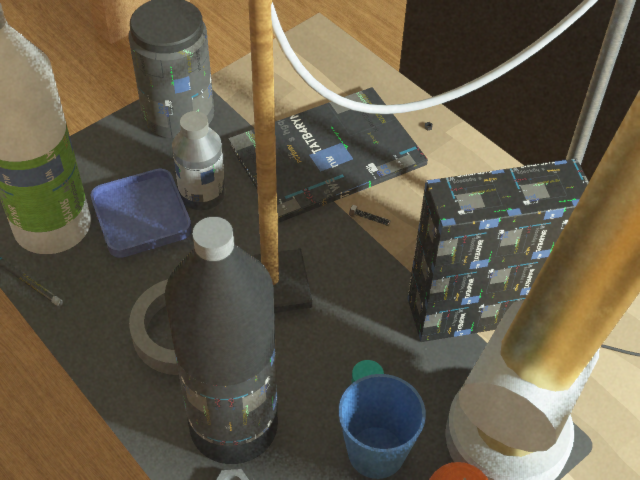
depth reading for the jar at column 170, row 63 (metres) = 1.131
measured distance the jar at column 170, row 63 to the bolt at column 368, row 216 (metres) = 0.282
the spot at pixel column 314, row 147 depth (metres) = 1.217
deeper of the spot at pixel column 589, row 172 and the bolt at column 368, row 216 = spot at pixel column 589, row 172
the spot at pixel column 393, row 402 observed depth (metres) = 0.967
farther from lens, the book at column 332, row 154 or the bottle at column 224, row 345 = book
